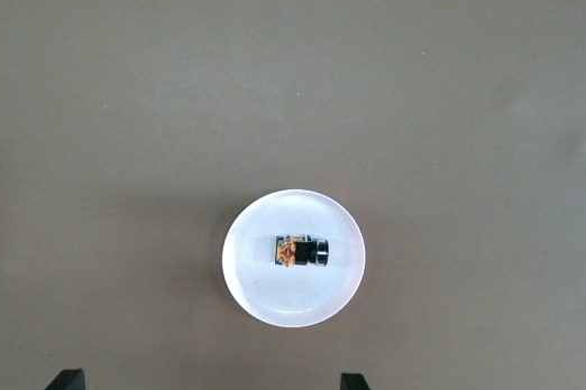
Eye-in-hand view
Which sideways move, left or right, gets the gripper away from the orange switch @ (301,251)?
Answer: left
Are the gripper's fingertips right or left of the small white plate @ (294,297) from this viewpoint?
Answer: left
